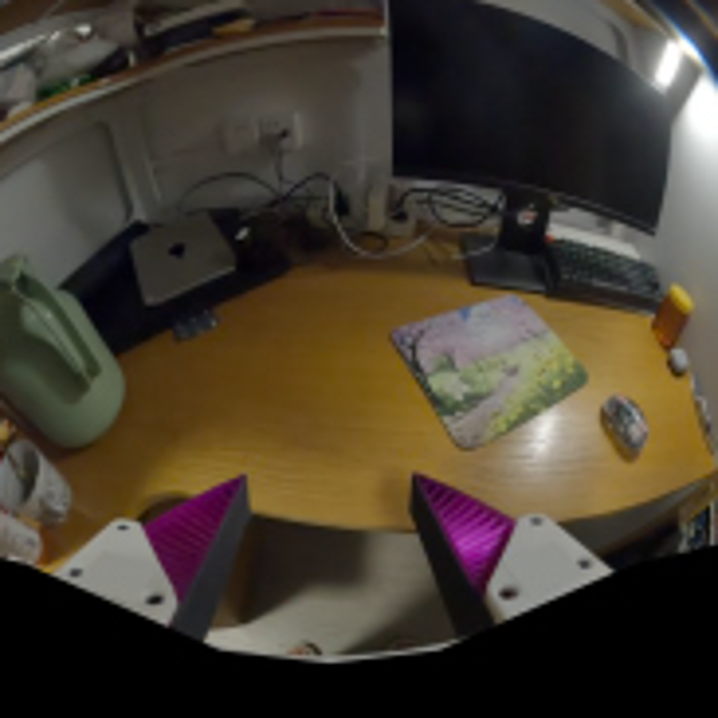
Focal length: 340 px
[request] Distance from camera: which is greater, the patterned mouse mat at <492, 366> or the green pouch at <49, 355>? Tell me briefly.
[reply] The patterned mouse mat, I'd say.
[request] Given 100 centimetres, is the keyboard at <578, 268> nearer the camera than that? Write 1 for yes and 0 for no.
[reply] 1
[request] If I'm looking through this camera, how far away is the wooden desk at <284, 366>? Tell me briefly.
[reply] 46.7 centimetres from the camera.
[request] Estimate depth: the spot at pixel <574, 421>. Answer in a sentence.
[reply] The depth is 40.5 centimetres.
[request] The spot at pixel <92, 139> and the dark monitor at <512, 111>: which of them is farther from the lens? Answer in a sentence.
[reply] The spot at pixel <92, 139> lies farther out.
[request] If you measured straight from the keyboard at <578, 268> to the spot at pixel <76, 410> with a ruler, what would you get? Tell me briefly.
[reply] Close to 84.3 centimetres.
